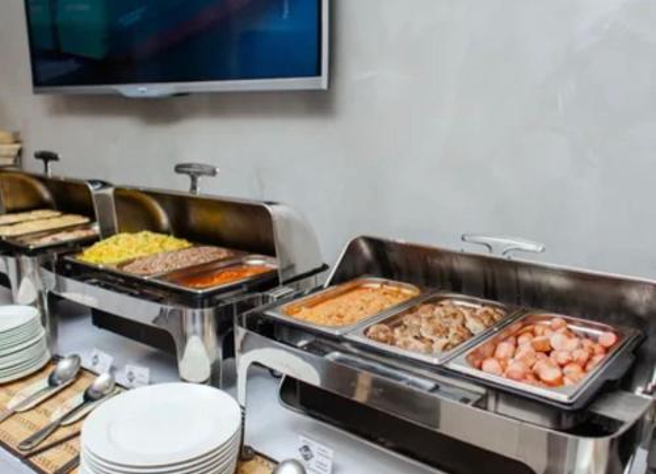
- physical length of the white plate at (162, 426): 0.9 ft
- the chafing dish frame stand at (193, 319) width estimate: 1.8 ft
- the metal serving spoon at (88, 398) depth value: 5.8 ft
